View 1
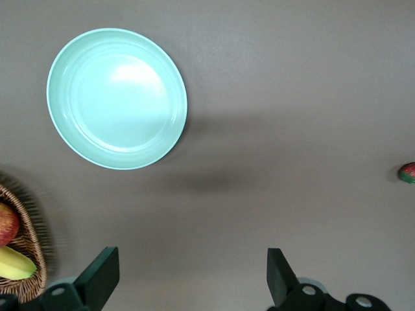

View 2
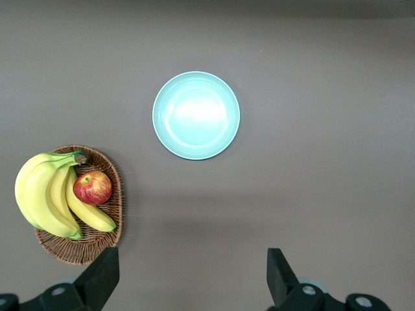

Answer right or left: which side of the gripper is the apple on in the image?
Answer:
Left
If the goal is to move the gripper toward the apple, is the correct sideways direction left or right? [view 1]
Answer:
Left
